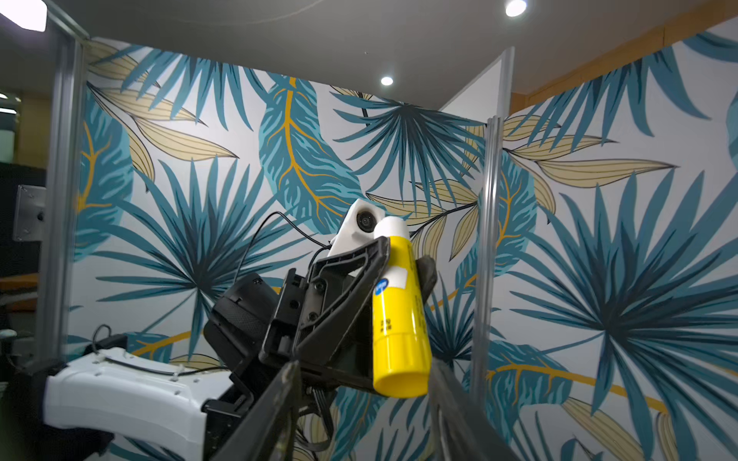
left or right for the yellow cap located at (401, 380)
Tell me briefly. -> Right!
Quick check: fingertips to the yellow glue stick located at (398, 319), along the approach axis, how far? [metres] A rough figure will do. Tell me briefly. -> Roughly 0.02 metres.
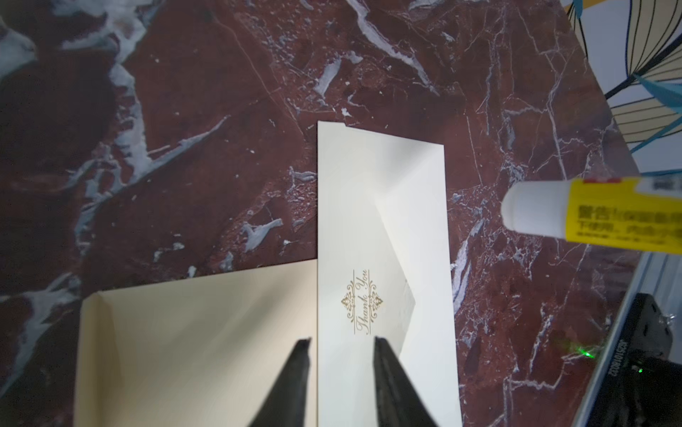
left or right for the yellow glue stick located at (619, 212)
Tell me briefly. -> Right!
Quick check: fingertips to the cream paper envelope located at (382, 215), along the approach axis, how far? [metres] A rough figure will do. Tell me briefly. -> Roughly 0.09 metres.
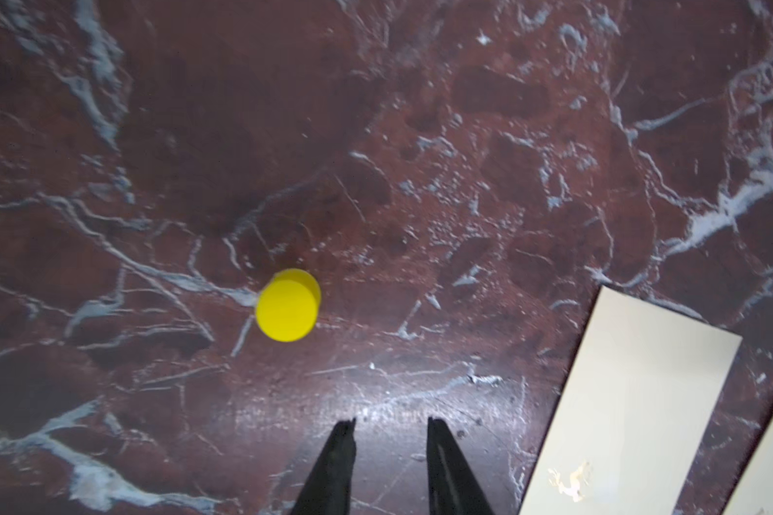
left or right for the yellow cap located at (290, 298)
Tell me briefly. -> Left!
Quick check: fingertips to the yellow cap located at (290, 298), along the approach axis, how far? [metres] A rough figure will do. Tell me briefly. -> Roughly 0.05 metres.
